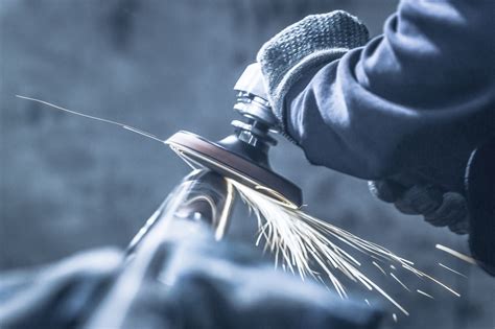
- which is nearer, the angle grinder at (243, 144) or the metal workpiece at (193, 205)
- The metal workpiece.
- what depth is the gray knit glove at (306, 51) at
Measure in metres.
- 0.877 metres.
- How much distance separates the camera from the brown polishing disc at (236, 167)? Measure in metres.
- 0.880 metres.
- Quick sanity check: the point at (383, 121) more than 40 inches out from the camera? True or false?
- False.
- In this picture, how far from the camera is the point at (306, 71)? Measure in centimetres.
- 87.0 centimetres.
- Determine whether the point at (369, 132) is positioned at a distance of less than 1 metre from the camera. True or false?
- True.
